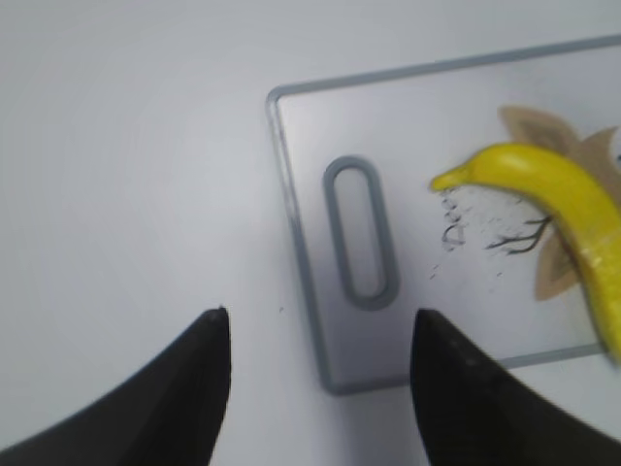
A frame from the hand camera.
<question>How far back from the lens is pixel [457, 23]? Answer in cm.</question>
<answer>Around 33.2 cm.</answer>
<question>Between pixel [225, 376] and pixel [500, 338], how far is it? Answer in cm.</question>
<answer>About 27.3 cm apart.</answer>
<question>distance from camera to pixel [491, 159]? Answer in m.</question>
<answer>The camera is 0.306 m from pixel [491, 159].</answer>
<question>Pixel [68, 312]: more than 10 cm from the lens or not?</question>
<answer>yes</answer>
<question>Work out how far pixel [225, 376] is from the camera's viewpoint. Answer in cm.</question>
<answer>Close to 11.3 cm.</answer>
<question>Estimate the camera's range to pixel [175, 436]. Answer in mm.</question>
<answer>Pixel [175, 436] sits about 79 mm away.</answer>
